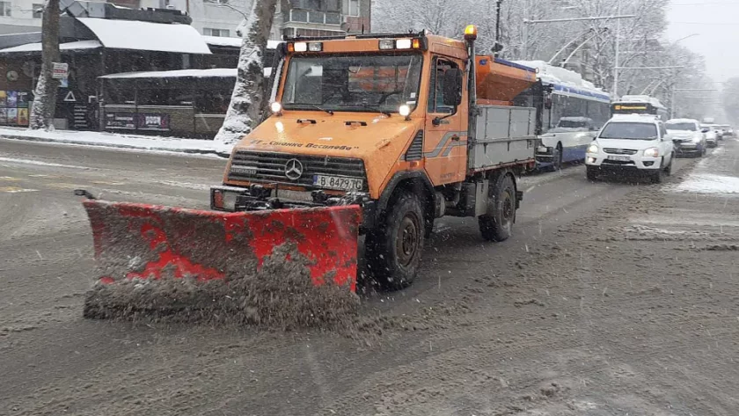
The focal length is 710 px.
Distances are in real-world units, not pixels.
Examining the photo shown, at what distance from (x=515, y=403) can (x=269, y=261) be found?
221 centimetres

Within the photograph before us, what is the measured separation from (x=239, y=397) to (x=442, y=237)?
6048 mm

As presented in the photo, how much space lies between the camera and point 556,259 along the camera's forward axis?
8664mm

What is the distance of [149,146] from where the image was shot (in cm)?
2667

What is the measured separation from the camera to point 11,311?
5.94m

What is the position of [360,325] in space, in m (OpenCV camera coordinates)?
(-0.07, 0.94, 5.67)

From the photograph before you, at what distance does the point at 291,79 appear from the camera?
7930 millimetres

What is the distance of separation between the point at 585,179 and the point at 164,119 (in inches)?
787

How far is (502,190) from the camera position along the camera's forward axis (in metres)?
9.60

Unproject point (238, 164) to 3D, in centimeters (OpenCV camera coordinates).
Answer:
(-129, -43, 700)

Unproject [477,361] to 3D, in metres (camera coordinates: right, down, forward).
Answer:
(0.77, 1.09, 5.04)

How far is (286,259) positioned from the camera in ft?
18.3

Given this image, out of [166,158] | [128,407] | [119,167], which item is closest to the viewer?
[128,407]

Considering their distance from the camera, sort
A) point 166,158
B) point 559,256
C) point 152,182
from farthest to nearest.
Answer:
point 166,158 → point 152,182 → point 559,256

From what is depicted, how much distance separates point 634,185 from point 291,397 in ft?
52.7

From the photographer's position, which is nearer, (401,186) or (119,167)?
(401,186)

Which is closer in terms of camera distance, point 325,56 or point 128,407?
point 128,407

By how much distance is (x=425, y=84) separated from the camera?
7266 mm

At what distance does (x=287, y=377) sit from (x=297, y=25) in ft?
184

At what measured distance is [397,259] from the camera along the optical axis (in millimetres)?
6691

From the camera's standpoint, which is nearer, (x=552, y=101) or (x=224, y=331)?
(x=224, y=331)

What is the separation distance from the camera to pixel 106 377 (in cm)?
455

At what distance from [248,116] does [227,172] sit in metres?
18.7
